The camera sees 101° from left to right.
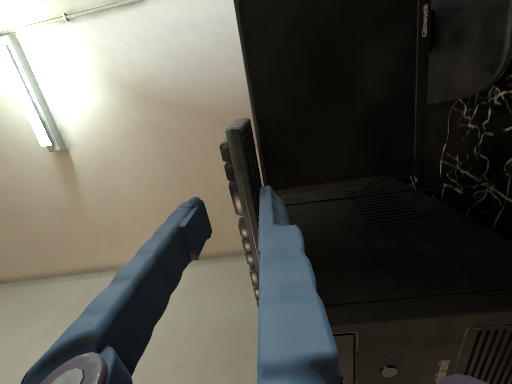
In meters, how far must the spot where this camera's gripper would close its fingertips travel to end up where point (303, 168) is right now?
0.200

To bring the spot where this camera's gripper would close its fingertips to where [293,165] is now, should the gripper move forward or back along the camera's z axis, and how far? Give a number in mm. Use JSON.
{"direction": "forward", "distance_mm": 176}

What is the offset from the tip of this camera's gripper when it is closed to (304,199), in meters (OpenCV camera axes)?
(0.108, 0.006, 0.300)

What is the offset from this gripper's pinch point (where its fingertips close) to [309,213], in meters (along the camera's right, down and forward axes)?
(0.104, 0.032, 0.237)

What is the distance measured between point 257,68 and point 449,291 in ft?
1.256

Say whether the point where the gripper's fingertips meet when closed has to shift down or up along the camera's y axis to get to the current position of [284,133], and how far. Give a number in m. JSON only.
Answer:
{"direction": "up", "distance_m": 0.111}

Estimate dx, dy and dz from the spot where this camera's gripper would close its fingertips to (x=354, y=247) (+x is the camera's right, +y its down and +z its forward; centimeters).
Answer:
(14.2, 7.2, 12.3)

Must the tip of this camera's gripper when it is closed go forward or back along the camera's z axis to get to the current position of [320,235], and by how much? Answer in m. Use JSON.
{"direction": "forward", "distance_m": 0.164}

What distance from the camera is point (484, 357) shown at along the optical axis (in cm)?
23.4

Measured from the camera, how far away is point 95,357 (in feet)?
0.235

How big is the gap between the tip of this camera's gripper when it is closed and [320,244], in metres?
0.187

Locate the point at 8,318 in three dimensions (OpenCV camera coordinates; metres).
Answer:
(-0.813, 0.415, 0.691)

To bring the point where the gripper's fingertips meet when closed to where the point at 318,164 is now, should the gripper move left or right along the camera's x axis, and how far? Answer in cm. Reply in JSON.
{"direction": "right", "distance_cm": 10.3}

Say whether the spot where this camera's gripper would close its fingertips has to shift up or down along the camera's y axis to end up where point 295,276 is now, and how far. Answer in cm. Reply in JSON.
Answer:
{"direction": "down", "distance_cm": 2.1}

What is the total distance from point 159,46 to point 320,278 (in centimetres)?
71.2

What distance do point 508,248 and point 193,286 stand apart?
0.710m

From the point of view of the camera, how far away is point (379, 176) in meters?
0.364

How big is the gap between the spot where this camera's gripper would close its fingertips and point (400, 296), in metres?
0.193

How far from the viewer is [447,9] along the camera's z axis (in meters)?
0.316

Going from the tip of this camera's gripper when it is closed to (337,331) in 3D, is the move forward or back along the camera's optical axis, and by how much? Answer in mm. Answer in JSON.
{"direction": "forward", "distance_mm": 32}
